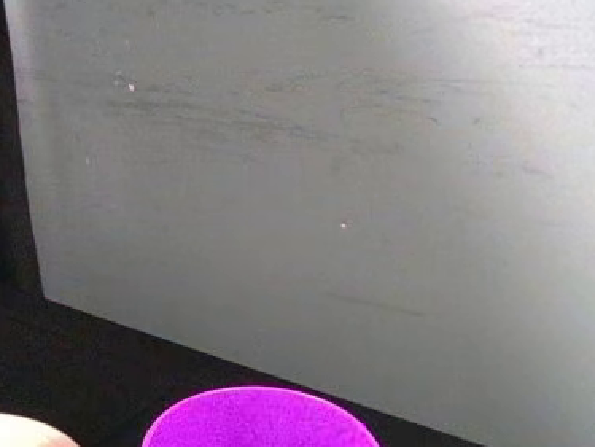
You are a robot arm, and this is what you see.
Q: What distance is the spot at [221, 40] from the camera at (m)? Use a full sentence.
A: The camera is separated from the spot at [221, 40] by 0.780 metres.
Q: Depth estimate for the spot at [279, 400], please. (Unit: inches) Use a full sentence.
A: The spot at [279, 400] has a depth from the camera of 6.2 inches.
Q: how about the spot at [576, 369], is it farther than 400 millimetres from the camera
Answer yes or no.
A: Yes.
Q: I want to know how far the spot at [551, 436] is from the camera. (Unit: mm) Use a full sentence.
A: From where the picture was taken, the spot at [551, 436] is about 730 millimetres away.
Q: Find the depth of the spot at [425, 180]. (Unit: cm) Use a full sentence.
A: From the viewpoint of this photo, the spot at [425, 180] is 71.7 centimetres away.
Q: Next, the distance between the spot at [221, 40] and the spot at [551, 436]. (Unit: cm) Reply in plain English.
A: Straight-line distance, the spot at [221, 40] to the spot at [551, 436]: 60.0 centimetres.
